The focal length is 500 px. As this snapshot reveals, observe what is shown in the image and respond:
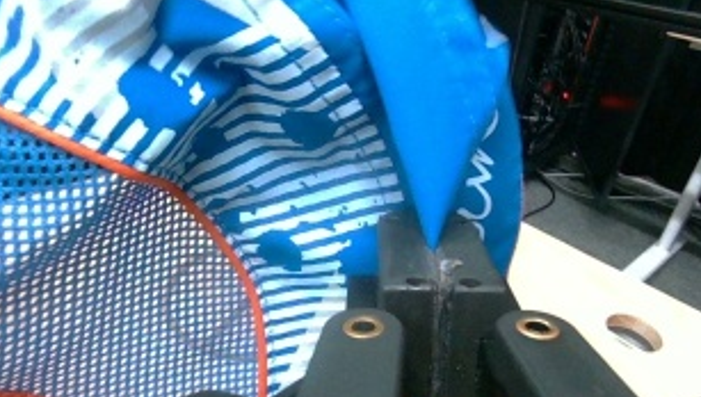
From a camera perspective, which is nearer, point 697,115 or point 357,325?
point 357,325

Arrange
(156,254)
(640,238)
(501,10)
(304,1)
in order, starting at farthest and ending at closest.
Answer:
(640,238), (501,10), (156,254), (304,1)

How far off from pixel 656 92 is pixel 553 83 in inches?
21.47

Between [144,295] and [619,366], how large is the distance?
39.7 centimetres

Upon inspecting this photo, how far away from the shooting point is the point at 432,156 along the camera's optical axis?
10.1 centimetres

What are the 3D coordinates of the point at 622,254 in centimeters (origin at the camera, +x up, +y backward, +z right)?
(-18.8, -162.0, 91.5)

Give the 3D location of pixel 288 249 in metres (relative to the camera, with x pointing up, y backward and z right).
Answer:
(-0.015, -0.146, -0.018)

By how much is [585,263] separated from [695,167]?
136.1 cm

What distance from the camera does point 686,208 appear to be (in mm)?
1515

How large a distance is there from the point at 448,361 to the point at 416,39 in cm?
5.9

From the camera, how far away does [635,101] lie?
150.2cm

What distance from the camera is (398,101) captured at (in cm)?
9.7

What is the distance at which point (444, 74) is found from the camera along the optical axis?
0.098 metres

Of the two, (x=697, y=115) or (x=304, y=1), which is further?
(x=697, y=115)

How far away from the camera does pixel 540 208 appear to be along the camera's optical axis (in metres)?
1.844

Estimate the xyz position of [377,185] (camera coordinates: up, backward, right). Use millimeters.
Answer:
(3, -131, 7)

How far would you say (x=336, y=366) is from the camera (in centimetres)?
6.3

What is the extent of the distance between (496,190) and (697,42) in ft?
3.936

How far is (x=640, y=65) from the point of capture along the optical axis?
1.503m

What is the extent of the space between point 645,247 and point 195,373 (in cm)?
184.8

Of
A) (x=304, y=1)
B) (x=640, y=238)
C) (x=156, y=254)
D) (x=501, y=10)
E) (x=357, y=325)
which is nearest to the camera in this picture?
(x=357, y=325)

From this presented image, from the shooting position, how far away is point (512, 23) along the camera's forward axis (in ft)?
4.642

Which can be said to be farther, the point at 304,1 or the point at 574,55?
the point at 574,55
